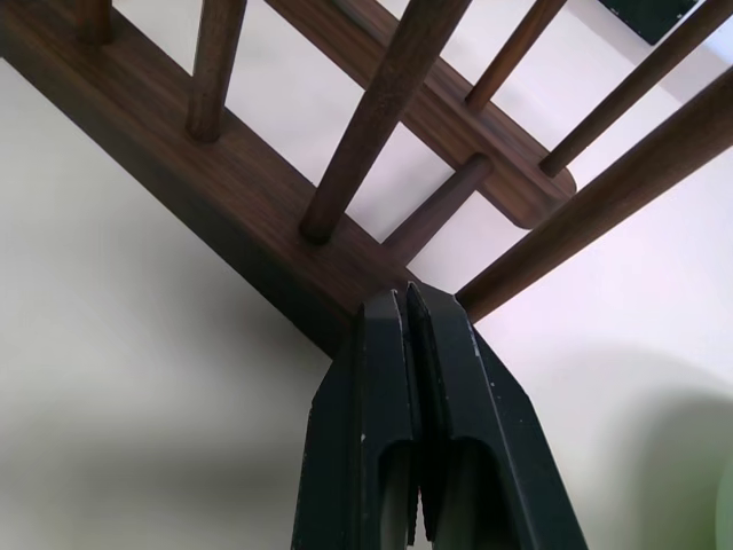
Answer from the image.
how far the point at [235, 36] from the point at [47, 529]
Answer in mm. 106 mm or so.
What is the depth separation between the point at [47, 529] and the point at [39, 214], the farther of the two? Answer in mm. By about 29 mm.
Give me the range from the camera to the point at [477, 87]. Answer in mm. I'd estimate 178 mm.
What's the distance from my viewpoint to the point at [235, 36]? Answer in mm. 100 mm, roughly.
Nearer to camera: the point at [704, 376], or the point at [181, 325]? Going with the point at [181, 325].
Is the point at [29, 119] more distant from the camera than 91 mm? yes
